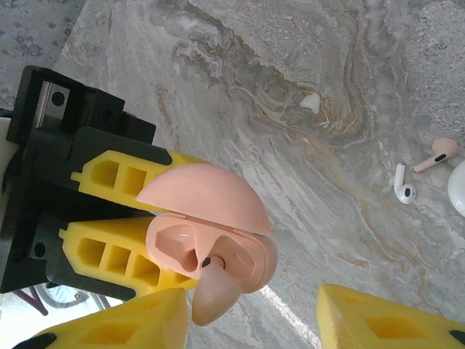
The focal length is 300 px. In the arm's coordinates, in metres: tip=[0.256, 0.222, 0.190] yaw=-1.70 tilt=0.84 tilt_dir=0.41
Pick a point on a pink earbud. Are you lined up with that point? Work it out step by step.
Pink earbud: at (444, 147)
Spot straight below the gripper: (361, 275)
Offset right in the picture ≈ 0.070 m
Offset up in the picture ≈ 0.089 m
Picture right, in the arm's axes = (cos(yaw), sin(yaw)) = (cos(-1.70), sin(-1.70)) = (-0.129, -0.992)
Picture up, in the arm's axes = (-sin(yaw), cos(yaw)) = (0.992, -0.129)
Move = offset right × picture right + offset up × picture up = 0.070 × (-0.129, -0.992) + 0.089 × (0.992, -0.129) = (0.079, -0.081) m
Goal = tip + move = (0.256, 0.222) + (0.079, -0.081) = (0.335, 0.141) m
Length of the move = √(0.079² + (-0.081)²) = 0.113 m
Lined up (within 0.02 m)? 0.113 ≥ 0.02, so no
